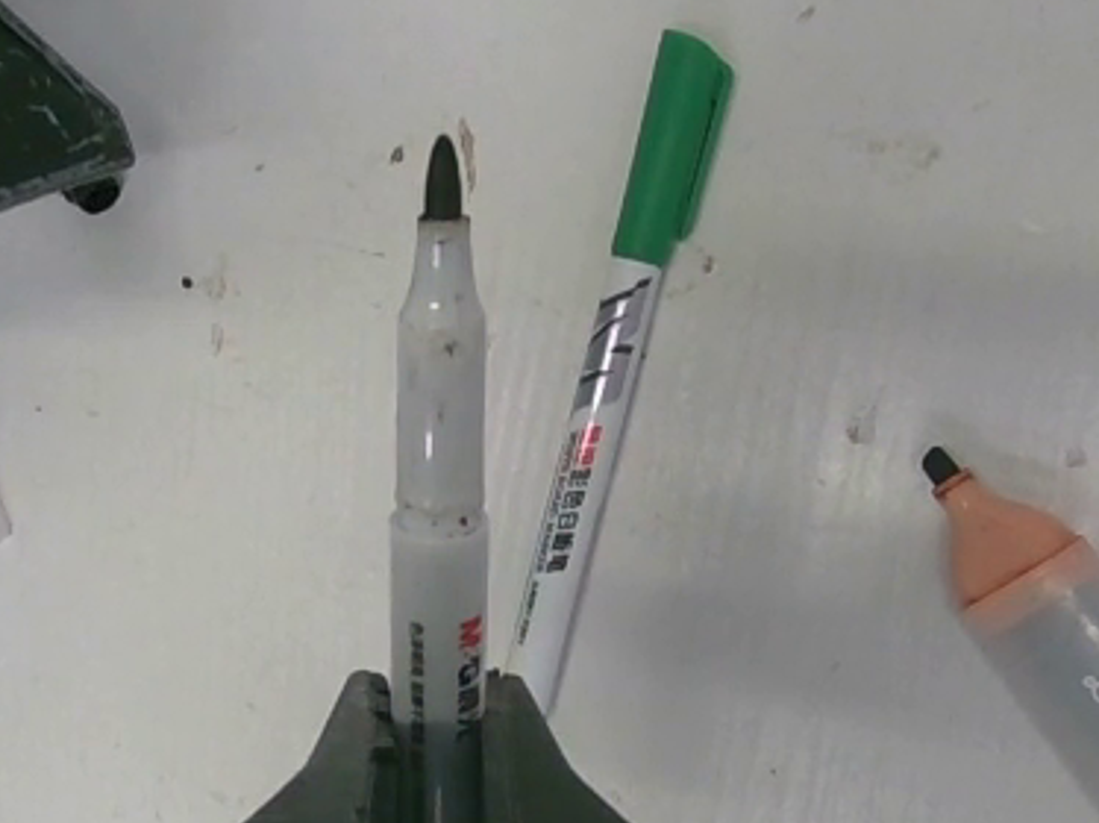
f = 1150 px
Side to side, the width of the green cap is about 13 mm.
The green cap has a depth from the camera of 209 mm.
Based on the photo, the length of the green cap is estimated at 40 mm.
The picture puts the white pen at x=436, y=542 at a depth of 117 mm.
